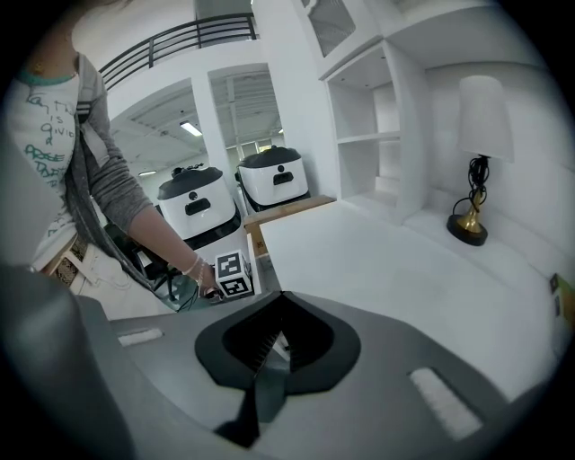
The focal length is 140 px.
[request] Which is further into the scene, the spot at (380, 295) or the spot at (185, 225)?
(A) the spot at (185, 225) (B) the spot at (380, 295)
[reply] A
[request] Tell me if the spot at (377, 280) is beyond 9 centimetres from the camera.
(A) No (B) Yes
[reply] B
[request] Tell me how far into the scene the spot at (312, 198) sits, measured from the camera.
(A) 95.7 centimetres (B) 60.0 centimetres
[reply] A
